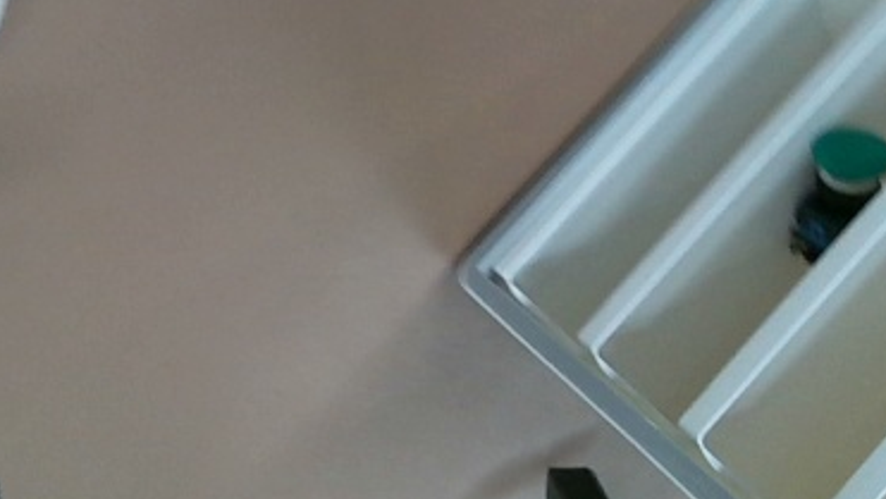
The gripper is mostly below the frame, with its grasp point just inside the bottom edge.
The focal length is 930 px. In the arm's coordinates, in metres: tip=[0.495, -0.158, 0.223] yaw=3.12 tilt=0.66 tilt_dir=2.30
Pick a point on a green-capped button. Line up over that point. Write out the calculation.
Green-capped button: pixel (853, 168)
Going straight down, the gripper lands at: (13, 30)
Offset right in the image ~ 0.367 m
Offset up in the image ~ -0.118 m
Image right, in the arm's axes = (cos(yaw), sin(yaw)) = (cos(3.12), sin(3.12)) = (-1.000, 0.022)
Image up, in the arm's axes = (-sin(yaw), cos(yaw)) = (-0.022, -1.000)
Move = offset right * image right + offset up * image up = 0.367 * (-1.000, 0.022) + (-0.118) * (-0.022, -1.000) = (-0.364, 0.126) m
New position = tip + move = (0.495, -0.158) + (-0.364, 0.126) = (0.131, -0.032) m
Distance to move = sqrt((-0.364)**2 + 0.126**2) = 0.385 m
Lined up already (within 0.02 m)? 0.385 >= 0.02, so no
